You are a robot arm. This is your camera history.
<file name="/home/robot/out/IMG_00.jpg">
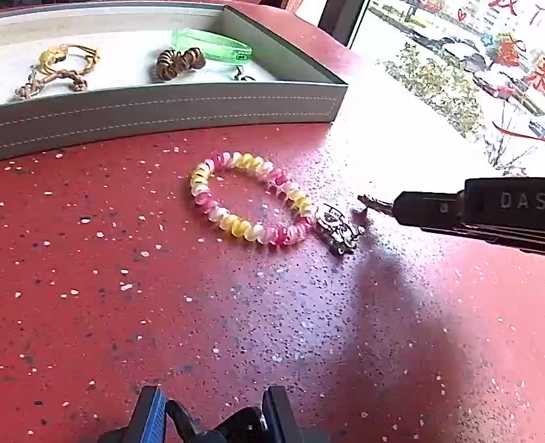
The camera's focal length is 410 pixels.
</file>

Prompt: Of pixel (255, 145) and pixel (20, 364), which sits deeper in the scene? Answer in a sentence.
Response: In terms of distance to the camera, between pixel (255, 145) and pixel (20, 364) the larger belongs to pixel (255, 145).

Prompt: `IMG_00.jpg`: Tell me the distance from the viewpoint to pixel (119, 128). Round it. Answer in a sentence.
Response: Pixel (119, 128) has a depth from the camera of 23 cm.

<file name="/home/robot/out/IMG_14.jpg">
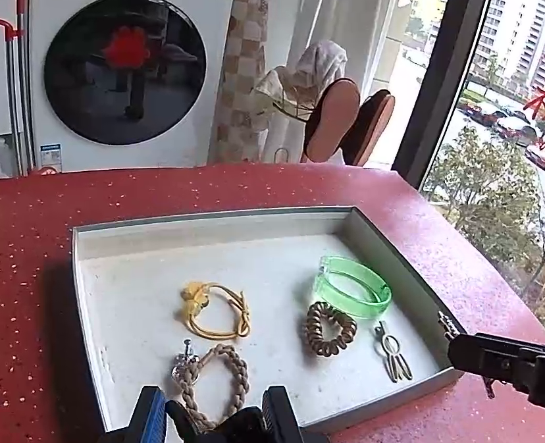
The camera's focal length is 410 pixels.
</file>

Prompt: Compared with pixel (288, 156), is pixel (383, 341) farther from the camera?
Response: Nope

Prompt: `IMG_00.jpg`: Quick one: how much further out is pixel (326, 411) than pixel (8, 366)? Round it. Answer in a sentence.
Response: Pixel (326, 411) sits deeper in the scene than pixel (8, 366), by 3 cm.

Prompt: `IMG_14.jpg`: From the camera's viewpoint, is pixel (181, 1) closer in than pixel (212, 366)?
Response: Nope

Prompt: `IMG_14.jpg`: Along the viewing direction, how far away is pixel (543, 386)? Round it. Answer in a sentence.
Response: Along the camera's viewing axis, pixel (543, 386) is 12 cm out.

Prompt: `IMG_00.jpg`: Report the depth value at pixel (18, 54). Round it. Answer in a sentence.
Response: The distance between the lens and pixel (18, 54) is 29 cm.

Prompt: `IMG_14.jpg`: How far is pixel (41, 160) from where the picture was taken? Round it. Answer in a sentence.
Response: The distance from the camera to pixel (41, 160) is 114 cm.

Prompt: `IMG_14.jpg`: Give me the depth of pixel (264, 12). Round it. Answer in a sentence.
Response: The distance from the camera to pixel (264, 12) is 126 cm.

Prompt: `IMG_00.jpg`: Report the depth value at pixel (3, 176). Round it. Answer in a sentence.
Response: Pixel (3, 176) sits 18 cm from the camera.

